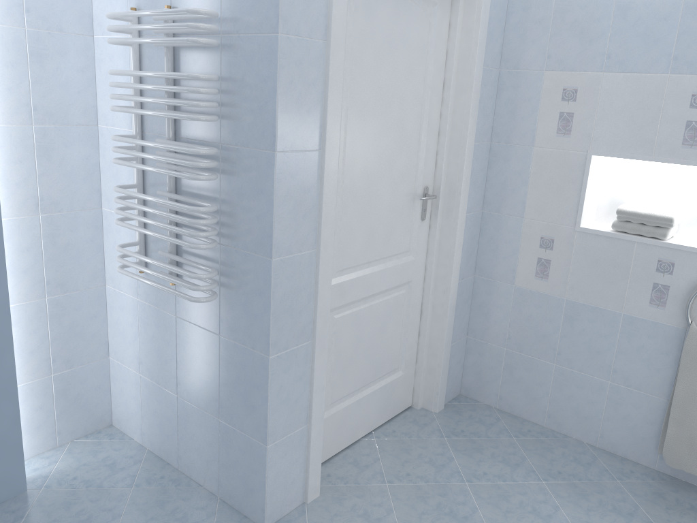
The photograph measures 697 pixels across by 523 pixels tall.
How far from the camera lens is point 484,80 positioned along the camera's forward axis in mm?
2708

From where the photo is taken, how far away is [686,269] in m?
2.46

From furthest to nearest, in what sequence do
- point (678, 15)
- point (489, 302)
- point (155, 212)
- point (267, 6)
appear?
point (489, 302) → point (678, 15) → point (155, 212) → point (267, 6)

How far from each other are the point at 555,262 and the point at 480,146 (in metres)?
0.64

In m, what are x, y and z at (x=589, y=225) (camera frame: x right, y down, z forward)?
(1.09, -0.17, 2.74)

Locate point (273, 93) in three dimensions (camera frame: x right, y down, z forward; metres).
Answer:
(-0.22, -0.49, 1.77)

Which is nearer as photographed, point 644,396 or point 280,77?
point 280,77

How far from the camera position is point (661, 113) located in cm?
242

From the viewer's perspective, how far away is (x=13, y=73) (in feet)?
6.94

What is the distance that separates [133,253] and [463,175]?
145 centimetres

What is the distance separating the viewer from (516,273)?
292 centimetres

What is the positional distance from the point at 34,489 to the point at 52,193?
1125 mm

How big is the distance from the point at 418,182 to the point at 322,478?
1.33 m

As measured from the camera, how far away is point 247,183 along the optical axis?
1904 mm

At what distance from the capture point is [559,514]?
7.66ft

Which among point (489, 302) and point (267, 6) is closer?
point (267, 6)

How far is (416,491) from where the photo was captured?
2.42 m

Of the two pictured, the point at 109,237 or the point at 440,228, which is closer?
the point at 109,237

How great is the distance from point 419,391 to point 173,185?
161cm

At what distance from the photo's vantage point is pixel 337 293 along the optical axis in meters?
2.38

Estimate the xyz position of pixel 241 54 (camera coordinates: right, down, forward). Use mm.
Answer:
(-321, -623, 1821)

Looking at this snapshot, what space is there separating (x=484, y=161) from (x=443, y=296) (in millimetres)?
677

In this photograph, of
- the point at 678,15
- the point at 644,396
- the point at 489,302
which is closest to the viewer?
the point at 678,15
